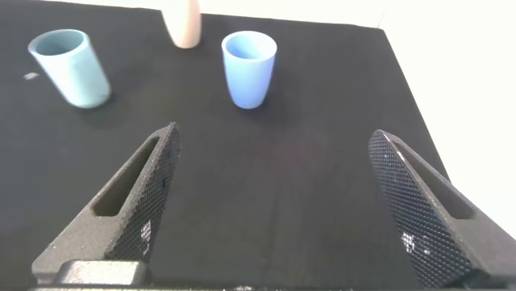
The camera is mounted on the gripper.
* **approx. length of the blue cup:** 119 millimetres.
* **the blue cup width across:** 72 millimetres.
